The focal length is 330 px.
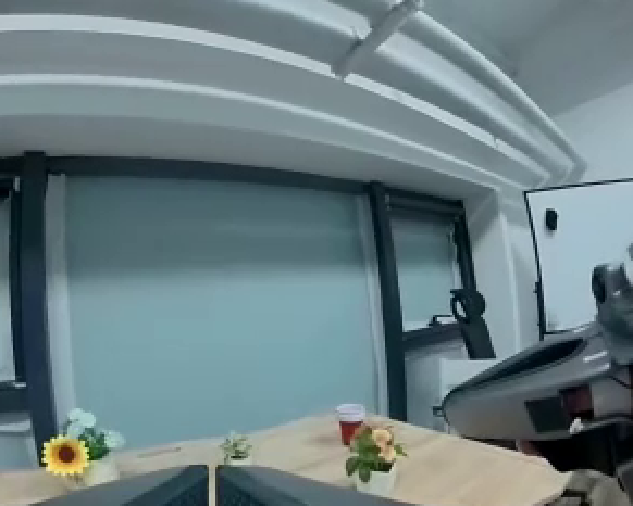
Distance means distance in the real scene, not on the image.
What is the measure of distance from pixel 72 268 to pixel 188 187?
58.7 centimetres

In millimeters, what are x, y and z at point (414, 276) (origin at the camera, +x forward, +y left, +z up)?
(2072, -604, -138)

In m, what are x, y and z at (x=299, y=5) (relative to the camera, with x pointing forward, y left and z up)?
(0.944, 0.011, 0.778)

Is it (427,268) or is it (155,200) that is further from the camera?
(427,268)

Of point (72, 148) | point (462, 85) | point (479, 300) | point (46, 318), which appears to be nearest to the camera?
point (46, 318)

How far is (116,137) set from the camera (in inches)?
39.21

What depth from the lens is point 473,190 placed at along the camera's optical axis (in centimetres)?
220.9

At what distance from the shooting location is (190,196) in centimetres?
132.0

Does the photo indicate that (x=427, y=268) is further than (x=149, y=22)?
Yes

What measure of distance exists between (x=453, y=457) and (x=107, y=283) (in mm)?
1212

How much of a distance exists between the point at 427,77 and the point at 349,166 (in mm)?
527

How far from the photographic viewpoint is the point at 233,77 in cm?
113.6

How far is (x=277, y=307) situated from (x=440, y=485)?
1.017 meters

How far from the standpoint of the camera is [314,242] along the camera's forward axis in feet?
5.431

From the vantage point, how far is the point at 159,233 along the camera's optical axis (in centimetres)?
120.5

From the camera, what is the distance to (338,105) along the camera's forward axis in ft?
4.688

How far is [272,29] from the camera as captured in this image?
96.9cm

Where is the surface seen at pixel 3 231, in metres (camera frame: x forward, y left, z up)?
(0.823, 1.080, 0.124)

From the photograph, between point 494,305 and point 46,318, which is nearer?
point 46,318

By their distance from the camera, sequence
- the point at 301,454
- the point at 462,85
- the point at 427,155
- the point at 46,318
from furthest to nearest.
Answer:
the point at 427,155 > the point at 462,85 > the point at 46,318 > the point at 301,454

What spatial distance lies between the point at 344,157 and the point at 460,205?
1.278 m

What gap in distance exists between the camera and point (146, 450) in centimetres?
71.7

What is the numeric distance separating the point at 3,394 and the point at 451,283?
8.379ft
